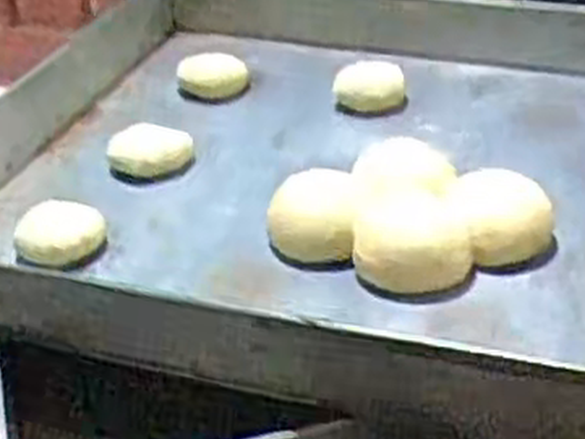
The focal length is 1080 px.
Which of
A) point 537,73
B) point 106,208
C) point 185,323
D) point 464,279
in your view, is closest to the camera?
point 185,323

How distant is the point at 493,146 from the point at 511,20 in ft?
0.481

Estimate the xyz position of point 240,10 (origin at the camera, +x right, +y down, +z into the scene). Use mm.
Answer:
(-47, -189, 973)

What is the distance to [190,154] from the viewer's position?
2.615ft

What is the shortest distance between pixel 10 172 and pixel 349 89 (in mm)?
270

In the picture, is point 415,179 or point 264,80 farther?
point 264,80

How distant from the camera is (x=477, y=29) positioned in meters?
0.906

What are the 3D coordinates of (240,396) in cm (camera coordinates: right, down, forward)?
(-2.8, 9.7, 59.6)

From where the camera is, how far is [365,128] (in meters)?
0.833

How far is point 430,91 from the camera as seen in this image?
0.876 m

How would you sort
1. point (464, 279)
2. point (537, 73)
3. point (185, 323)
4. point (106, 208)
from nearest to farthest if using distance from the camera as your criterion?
point (185, 323), point (464, 279), point (106, 208), point (537, 73)

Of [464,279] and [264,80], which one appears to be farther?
[264,80]

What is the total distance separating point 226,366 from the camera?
0.585 meters

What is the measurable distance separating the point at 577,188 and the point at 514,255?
8.7 cm

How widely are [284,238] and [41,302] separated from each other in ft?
0.530

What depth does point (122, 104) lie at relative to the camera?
89.2 centimetres

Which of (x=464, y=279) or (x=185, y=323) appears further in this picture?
(x=464, y=279)

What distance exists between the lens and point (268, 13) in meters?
0.972

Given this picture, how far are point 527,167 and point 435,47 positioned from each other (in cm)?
21.2

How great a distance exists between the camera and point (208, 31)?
99.1 centimetres

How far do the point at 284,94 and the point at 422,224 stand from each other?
0.812 ft

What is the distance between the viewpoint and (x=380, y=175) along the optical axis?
2.285 ft

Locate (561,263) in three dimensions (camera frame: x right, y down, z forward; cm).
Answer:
(16.5, 2.7, 66.5)
